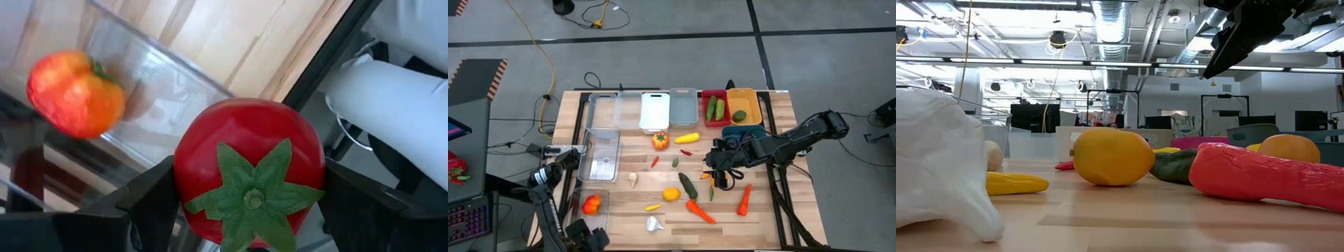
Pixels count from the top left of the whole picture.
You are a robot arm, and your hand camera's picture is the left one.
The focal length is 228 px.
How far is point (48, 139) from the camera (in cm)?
28.1
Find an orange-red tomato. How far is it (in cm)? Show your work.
Pixel: (73, 91)
Edge pixels: (49, 120), (100, 68)
Apparent size = √((100 - 49)² + (120 - 68)²) = 73 px
Physical size ≈ 6.2 cm
Depth = focal length × physical size / apparent size = 228 × 6.2 / 73 = 19.4 cm
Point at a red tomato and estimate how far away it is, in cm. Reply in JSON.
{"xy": [248, 162], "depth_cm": 7.9}
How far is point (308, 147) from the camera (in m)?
0.08
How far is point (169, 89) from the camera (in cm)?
24.9
